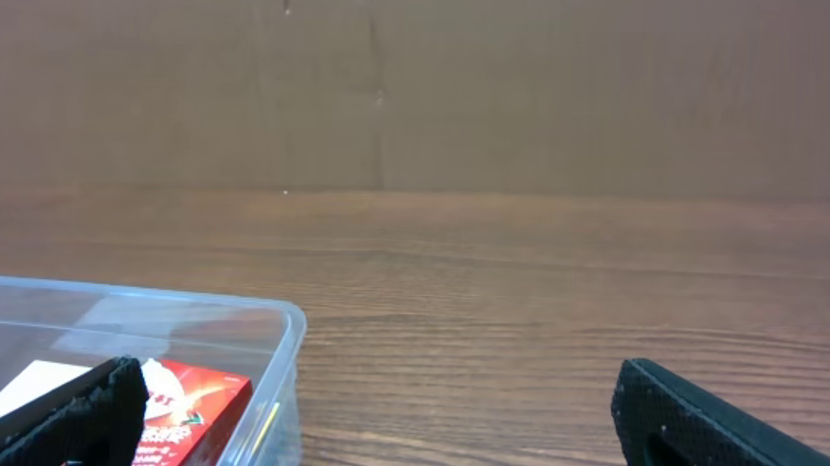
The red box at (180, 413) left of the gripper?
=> yes
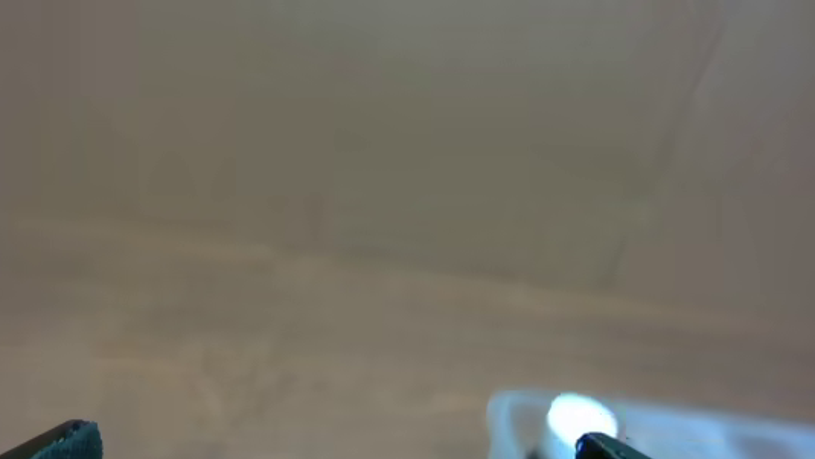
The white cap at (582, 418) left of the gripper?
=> no
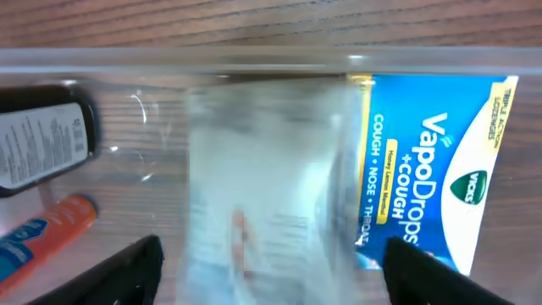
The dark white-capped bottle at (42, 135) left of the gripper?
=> yes
